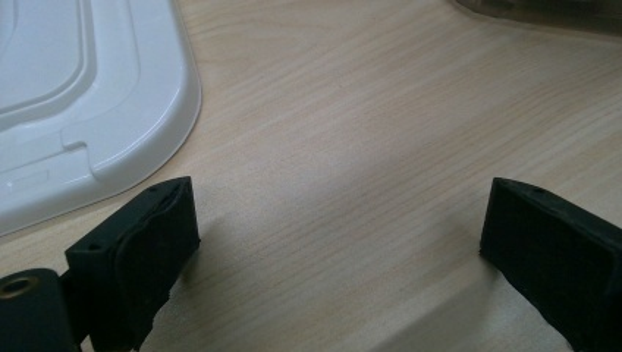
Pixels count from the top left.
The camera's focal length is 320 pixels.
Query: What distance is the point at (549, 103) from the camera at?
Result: 12.4 centimetres.
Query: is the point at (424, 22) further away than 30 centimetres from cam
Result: No.
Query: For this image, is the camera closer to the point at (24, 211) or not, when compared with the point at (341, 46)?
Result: Yes.
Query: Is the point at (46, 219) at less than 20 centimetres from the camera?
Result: Yes.
